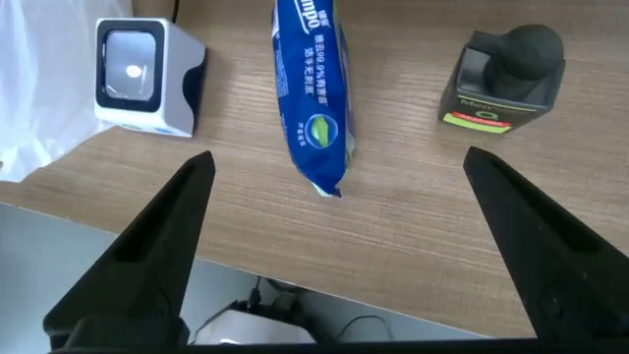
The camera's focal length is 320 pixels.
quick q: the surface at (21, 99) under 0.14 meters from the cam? nope
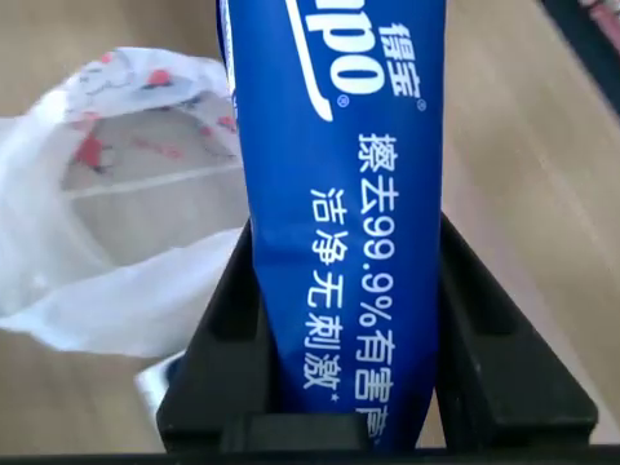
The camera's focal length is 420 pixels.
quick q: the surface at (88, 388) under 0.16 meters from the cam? nope
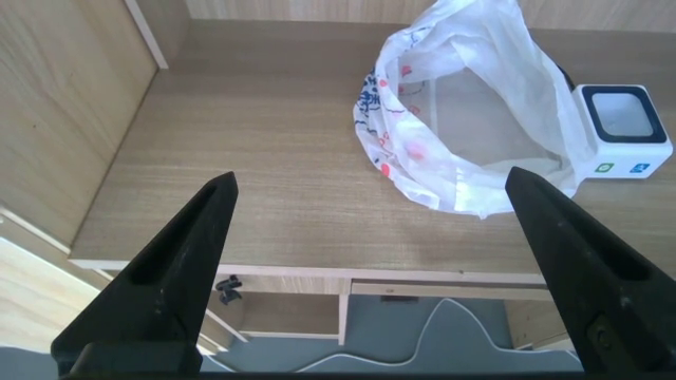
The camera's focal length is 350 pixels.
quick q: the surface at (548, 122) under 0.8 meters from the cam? yep
